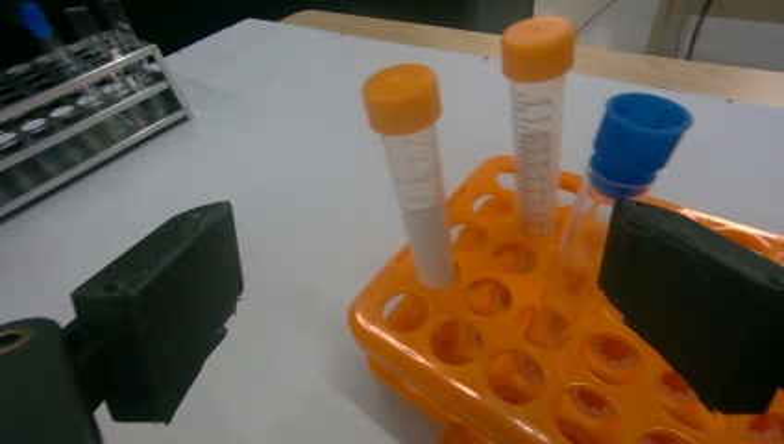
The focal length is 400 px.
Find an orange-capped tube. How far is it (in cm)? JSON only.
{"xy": [402, 97], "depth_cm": 10.2}
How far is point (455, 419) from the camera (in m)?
0.143
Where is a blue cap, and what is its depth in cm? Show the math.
Pixel: (646, 123)
Endpoints: (599, 191), (659, 97)
Size in the image = sqrt((659 - 599)**2 + (191 - 97)**2) = 112 px
Real size ~ 2.3 cm
Depth = focal length * real size / size in the image = 400 * 2.3 / 112 = 8.2 cm
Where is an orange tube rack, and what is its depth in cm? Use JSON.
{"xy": [592, 393], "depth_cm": 12.2}
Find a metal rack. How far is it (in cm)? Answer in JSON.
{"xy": [74, 119], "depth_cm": 33.4}
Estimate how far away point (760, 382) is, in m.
0.062
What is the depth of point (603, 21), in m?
2.014
